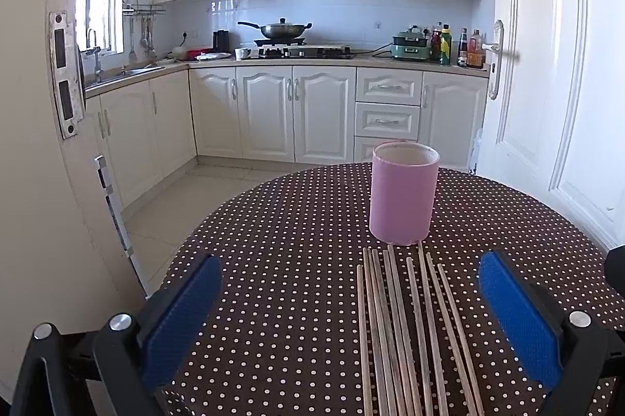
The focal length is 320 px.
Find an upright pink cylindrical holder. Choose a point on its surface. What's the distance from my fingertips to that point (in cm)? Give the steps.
Where the fingertips would meet: pixel (350, 247), depth ≈ 13.1 cm
Upright pink cylindrical holder: pixel (405, 200), depth ≈ 35.4 cm
Forward = object depth - fingertip depth = 35.4 - 13.1 = 22.3 cm
Right of the fingertips ≈ 6.0 cm
Down from the fingertips ≈ 0.7 cm
Distance = √(forward² + right² + down²) = √(22.3² + 6.0² + 0.7²) = 23.1 cm
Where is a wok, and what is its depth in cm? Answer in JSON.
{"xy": [278, 28], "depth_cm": 198.0}
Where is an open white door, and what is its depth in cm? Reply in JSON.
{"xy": [609, 77], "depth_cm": 41.0}
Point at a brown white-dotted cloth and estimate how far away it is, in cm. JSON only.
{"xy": [269, 289], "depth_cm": 29.9}
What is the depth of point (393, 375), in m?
0.208
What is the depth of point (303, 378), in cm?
20.7
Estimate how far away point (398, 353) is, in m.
0.229
